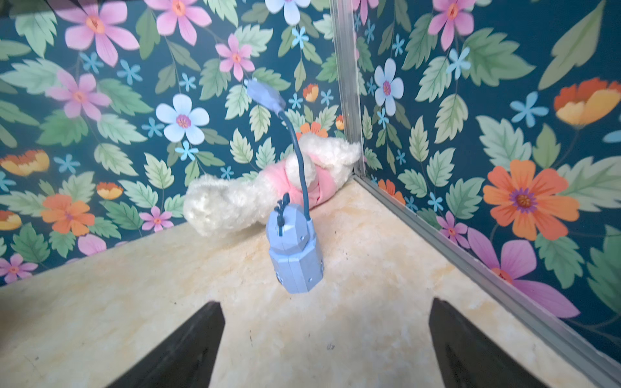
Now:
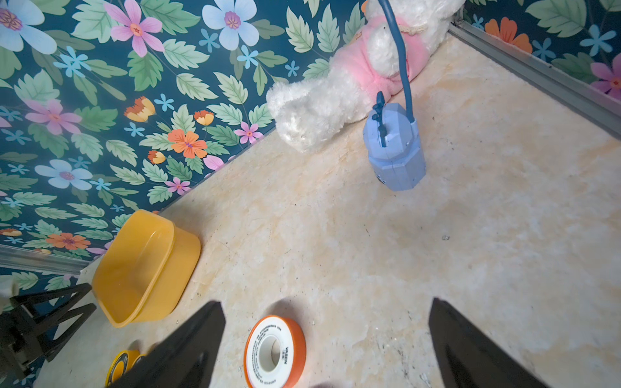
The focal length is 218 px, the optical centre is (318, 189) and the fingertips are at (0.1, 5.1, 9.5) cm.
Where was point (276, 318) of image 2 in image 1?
out of view
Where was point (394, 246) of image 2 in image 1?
[276, 358]
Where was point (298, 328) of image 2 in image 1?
out of view
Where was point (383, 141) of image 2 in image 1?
[280, 230]
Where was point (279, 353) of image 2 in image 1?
out of view
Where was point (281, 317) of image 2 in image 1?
out of view
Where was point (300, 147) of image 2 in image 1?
[202, 228]
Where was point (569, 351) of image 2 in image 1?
out of view
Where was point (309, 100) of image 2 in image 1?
[226, 189]
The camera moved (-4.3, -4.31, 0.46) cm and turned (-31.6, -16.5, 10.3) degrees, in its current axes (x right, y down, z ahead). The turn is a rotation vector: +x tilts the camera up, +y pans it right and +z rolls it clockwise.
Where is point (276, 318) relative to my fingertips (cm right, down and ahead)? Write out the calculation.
Same point in image 1: out of view, so can't triangulate
Estimated depth ≈ 25.7 cm
Right of the camera ≈ -5.0 cm
Down from the camera ≈ 14.3 cm
Offset = (right, down, depth) - fingertips = (-5.0, 14.3, 25.7) - (0.1, 5.1, 9.5) = (-5.1, 9.2, 16.2) cm
Between the fingers? no
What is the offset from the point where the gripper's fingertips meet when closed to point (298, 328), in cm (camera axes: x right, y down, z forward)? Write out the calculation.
Same point in image 1: out of view, so can't triangulate
Estimated depth ≈ 25.7 cm
Right of the camera ≈ -2.5 cm
Down from the camera ≈ 15.3 cm
Offset = (right, down, depth) - fingertips = (-2.5, 15.3, 25.7) - (0.1, 5.1, 9.5) = (-2.6, 10.2, 16.2) cm
Between the fingers? no
